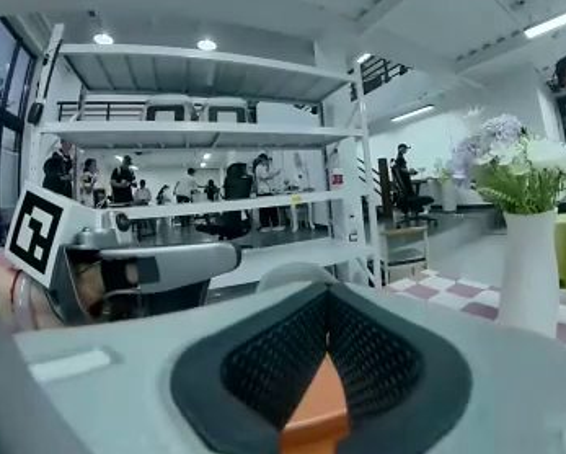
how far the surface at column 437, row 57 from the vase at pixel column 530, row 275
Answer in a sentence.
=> From the surface at column 437, row 57 to the vase at pixel column 530, row 275 it is 391cm.
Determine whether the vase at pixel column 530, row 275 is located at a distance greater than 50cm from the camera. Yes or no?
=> no
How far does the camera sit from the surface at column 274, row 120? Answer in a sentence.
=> Measured from the camera, the surface at column 274, row 120 is 406cm away.
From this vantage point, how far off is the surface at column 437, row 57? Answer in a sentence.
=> Along the camera's viewing axis, the surface at column 437, row 57 is 255cm out.
